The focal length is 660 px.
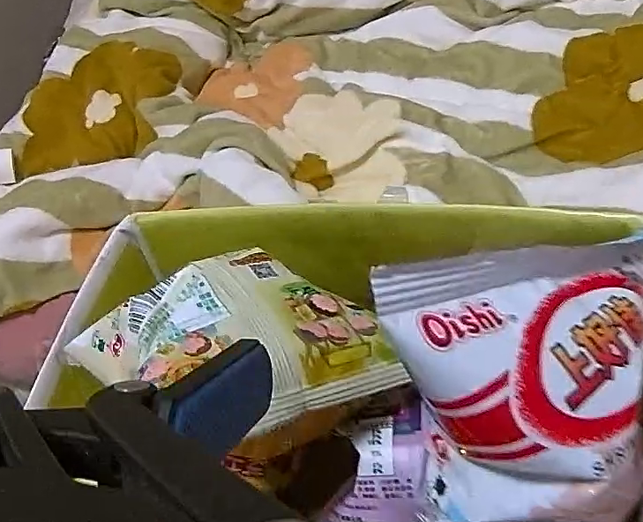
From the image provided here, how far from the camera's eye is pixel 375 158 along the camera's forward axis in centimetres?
73.4

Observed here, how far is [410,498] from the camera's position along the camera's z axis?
0.229 m

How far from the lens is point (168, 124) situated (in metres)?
0.884

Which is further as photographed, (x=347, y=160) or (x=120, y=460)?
(x=347, y=160)

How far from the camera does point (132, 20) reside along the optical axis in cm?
106.5

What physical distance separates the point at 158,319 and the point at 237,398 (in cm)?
12.3

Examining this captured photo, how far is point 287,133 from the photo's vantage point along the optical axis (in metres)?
0.821

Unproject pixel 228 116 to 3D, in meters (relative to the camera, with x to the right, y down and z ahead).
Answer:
(-0.126, -0.184, 0.841)

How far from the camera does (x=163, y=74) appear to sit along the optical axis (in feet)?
3.147

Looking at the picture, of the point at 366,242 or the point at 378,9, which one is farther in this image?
the point at 378,9

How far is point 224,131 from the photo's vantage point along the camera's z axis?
805 millimetres

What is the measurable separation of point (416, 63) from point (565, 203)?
319mm

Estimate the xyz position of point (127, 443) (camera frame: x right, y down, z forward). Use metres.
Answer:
(-0.027, 0.024, 0.084)

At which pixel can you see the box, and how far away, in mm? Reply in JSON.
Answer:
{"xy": [378, 234], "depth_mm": 276}

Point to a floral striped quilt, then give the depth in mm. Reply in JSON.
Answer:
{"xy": [554, 71], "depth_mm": 724}

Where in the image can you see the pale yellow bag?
[237, 328]

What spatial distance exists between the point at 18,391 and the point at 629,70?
88.5 centimetres

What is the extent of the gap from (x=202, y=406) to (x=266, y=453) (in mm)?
132

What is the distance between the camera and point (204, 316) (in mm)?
226

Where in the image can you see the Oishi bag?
(536, 353)

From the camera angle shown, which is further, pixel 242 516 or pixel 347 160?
pixel 347 160
